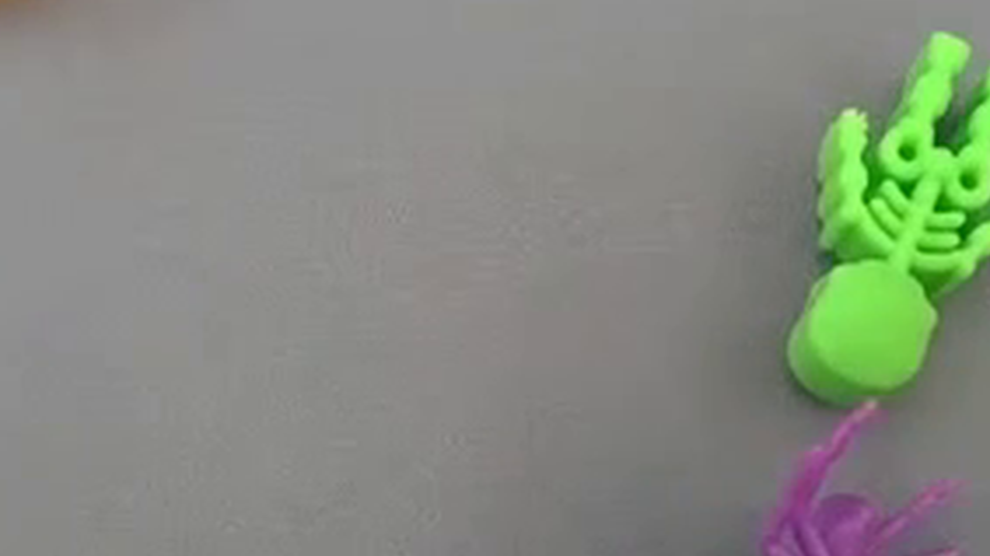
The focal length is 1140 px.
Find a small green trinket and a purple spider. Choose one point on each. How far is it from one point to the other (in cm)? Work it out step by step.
Small green trinket: at (911, 215), depth ≈ 10.0 cm
Purple spider: at (827, 536), depth ≈ 10.6 cm
Gap in the image plane ≈ 3.0 cm
Depth gap = 10.6 − 10.0 = 0.6 cm
Distance = √(gap in the image plane² + depth gap²) = √(3.0² + 0.6²) = 3.1 cm
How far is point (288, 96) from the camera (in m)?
0.107
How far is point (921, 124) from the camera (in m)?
0.100
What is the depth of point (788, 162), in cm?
11.0
